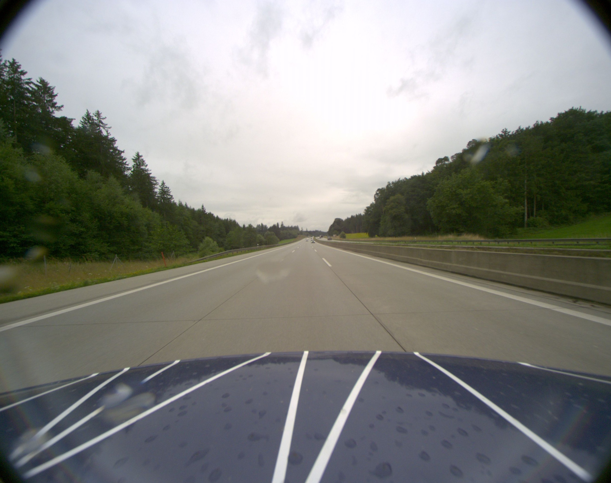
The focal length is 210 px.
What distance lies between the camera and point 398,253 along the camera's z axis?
1505cm

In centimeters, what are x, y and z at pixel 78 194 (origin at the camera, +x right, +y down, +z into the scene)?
(-2905, -622, 2728)

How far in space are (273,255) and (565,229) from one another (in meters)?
72.8

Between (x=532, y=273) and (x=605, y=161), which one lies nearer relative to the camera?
(x=532, y=273)

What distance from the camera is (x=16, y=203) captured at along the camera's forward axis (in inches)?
782

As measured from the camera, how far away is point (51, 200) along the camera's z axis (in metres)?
23.7

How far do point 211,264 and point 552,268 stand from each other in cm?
1837

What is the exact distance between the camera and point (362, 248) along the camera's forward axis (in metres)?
25.0

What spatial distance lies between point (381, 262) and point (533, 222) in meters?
72.0

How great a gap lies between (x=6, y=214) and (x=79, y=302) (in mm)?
24141

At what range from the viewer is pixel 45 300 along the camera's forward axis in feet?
23.5

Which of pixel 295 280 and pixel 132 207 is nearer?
pixel 295 280

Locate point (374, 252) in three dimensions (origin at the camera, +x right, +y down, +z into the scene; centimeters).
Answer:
(641, 83, 2037)

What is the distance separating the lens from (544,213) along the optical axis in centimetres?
5925

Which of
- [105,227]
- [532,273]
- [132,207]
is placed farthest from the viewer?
[132,207]

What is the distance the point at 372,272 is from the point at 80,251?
36.6m

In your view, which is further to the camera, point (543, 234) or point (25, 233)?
point (543, 234)

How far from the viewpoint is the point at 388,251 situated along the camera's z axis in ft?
55.7

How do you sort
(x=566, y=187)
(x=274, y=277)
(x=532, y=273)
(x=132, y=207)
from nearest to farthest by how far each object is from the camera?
(x=532, y=273) < (x=274, y=277) < (x=132, y=207) < (x=566, y=187)

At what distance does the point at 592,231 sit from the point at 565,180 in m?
19.2

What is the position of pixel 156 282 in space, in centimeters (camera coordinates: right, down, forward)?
(-688, 178, 982)

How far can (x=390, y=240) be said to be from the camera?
6217 cm

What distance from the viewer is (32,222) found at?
21.8m
